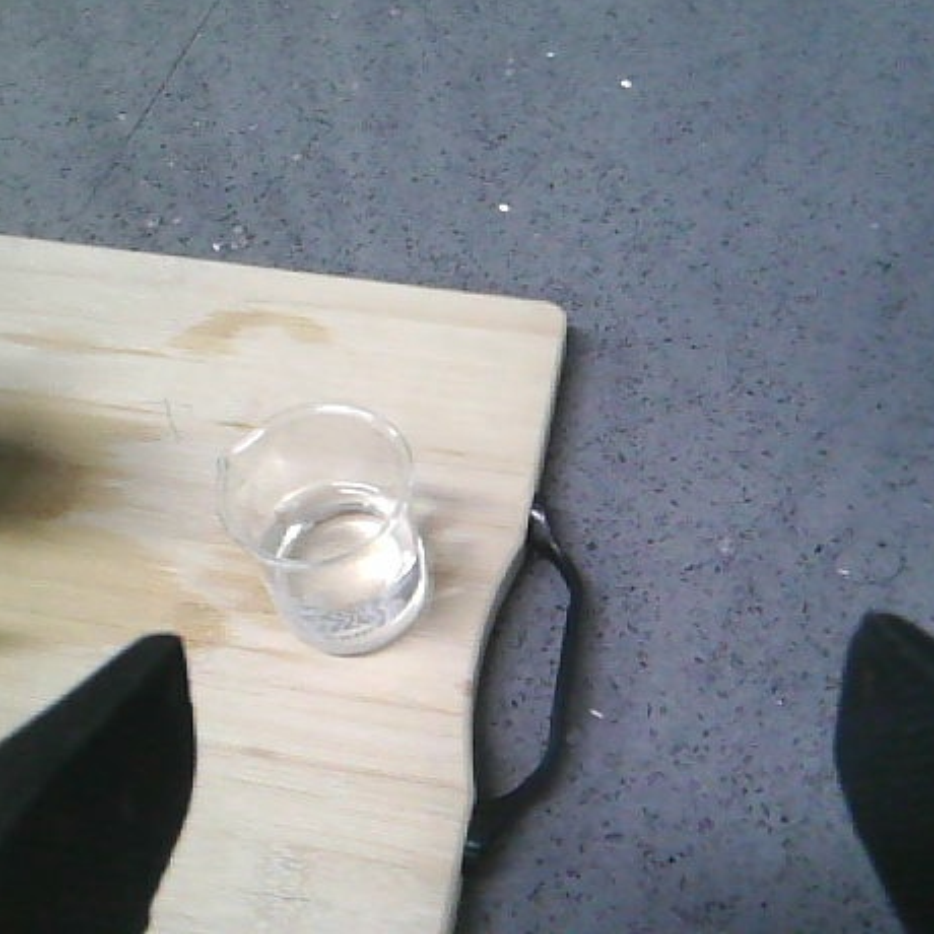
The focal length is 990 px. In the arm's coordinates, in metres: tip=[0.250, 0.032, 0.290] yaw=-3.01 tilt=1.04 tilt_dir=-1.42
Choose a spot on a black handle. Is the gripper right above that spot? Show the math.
Black handle: pixel (492, 813)
Going straight down, the gripper lands: below the image
Error right in the image ≈ -0.016 m
Error up in the image ≈ 0.037 m
Image right, in the arm's axes = (cos(yaw), sin(yaw)) = (cos(-3.01), sin(-3.01)) = (-0.991, -0.131)
Image up, in the arm's axes = (-sin(yaw), cos(yaw)) = (0.131, -0.991)
Move = error right × image right + error up × image up = -0.016 × (-0.991, -0.131) + 0.037 × (0.131, -0.991) = (0.021, -0.035) m
Target = tip + move = (0.250, 0.032) + (0.021, -0.035) = (0.271, -0.003) m
Length of the move = √(0.021² + (-0.035)²) = 0.041 m
Lined up (within 0.02 m)? 0.041 ≥ 0.02, so no
